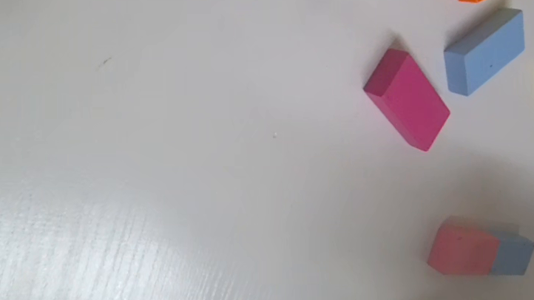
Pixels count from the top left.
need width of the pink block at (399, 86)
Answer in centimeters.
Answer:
About 3 cm across.
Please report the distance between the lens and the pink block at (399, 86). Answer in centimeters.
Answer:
It's about 28 cm away.
